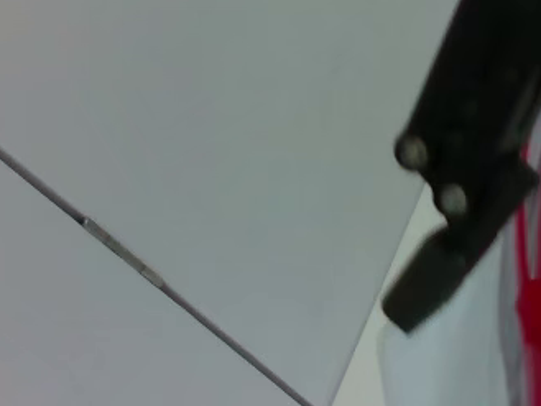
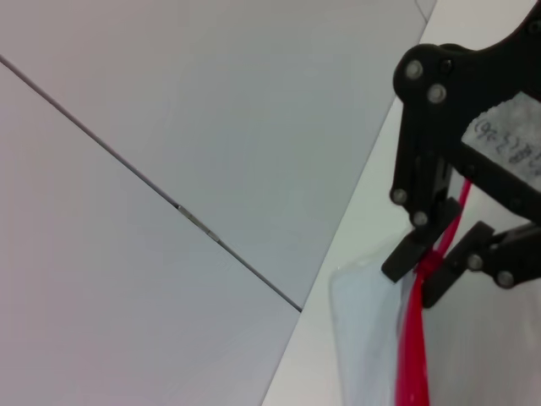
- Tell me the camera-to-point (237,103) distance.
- 43.5 centimeters
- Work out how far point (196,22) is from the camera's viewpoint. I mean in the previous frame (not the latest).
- 43.6 centimeters
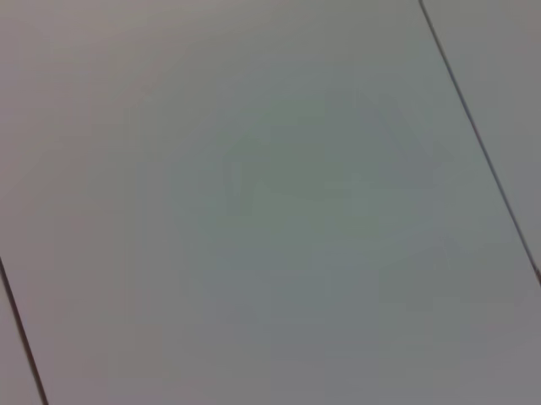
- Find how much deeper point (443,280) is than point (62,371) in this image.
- 7.4 centimeters
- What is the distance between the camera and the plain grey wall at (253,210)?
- 41.5 centimeters
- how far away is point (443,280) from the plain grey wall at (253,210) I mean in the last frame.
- 17.4 centimeters
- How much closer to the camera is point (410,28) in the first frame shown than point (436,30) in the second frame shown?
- 9.6 centimeters
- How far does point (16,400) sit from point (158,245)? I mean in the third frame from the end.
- 8.6 centimeters
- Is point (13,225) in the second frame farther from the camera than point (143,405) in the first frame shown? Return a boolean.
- false
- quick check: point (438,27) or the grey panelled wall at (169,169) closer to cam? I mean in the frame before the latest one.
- the grey panelled wall at (169,169)
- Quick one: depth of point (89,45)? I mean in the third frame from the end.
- 39.9 centimeters
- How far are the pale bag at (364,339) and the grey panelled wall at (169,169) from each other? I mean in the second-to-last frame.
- 21.0 centimeters
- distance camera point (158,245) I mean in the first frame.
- 42.4 centimeters
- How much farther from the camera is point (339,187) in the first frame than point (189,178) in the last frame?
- 9.2 centimeters
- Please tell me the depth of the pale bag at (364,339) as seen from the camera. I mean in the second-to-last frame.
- 42.8 centimeters
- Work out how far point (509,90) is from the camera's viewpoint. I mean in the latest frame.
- 47.4 centimeters
